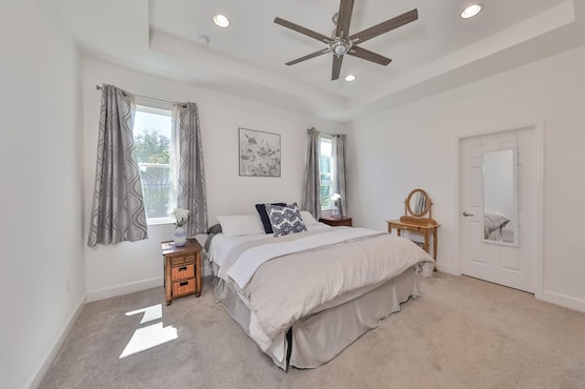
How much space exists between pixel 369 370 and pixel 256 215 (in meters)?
2.31

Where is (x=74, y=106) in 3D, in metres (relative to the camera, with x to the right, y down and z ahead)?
(-2.12, -0.87, 2.31)

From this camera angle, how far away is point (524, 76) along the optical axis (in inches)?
102

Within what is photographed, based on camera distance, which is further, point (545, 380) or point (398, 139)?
point (398, 139)

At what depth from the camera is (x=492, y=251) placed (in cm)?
307

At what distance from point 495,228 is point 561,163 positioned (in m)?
1.03

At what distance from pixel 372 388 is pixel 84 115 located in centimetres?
367

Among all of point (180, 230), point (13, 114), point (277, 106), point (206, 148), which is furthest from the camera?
point (277, 106)

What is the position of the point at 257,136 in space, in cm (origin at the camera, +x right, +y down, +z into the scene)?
(-57, -98, 381)

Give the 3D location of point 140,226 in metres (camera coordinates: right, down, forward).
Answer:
(-1.77, 0.36, 2.81)

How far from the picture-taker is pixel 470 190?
3.26 metres

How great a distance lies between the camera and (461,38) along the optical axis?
2.40m

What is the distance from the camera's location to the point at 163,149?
312 centimetres

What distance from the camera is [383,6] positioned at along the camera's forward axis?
6.57 ft

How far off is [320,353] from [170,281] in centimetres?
175

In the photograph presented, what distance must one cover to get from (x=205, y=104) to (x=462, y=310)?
401 centimetres

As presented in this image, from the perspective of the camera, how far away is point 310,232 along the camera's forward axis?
298cm

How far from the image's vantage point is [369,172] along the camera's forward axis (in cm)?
457

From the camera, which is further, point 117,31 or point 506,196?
point 506,196

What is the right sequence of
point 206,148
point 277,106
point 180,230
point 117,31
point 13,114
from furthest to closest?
point 277,106, point 206,148, point 180,230, point 117,31, point 13,114

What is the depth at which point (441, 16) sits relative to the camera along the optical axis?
2.09 metres

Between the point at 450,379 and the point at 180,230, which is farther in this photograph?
the point at 180,230

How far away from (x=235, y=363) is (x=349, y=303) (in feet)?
3.21
